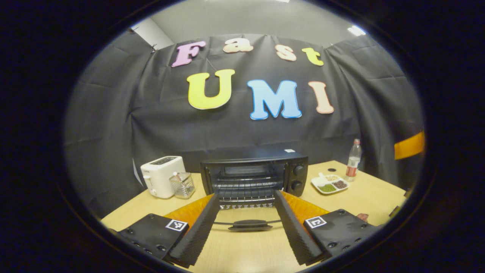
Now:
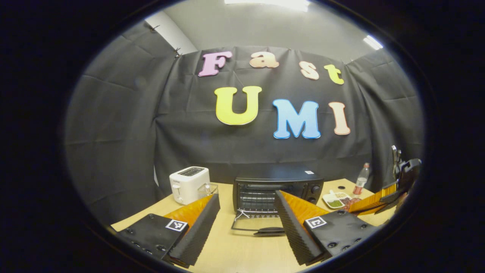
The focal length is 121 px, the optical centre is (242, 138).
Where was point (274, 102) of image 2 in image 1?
[249, 83]
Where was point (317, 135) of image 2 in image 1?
[298, 114]
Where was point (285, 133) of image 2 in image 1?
[263, 113]
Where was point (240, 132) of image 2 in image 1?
[215, 116]
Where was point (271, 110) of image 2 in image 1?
[246, 91]
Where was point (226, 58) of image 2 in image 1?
[200, 47]
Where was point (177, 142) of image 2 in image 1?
[153, 134]
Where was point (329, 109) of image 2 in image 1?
[309, 88]
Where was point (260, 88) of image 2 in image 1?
[233, 71]
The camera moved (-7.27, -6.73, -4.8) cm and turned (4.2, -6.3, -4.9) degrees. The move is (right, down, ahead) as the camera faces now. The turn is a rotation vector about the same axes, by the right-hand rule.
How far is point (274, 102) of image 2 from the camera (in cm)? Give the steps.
Match in image 1: (249, 83)
Lens distortion: too large to triangulate
Estimated depth ≈ 84.7 cm
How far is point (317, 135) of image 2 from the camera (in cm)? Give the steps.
Match in image 1: (298, 114)
Lens distortion: too large to triangulate
Estimated depth ≈ 79.2 cm
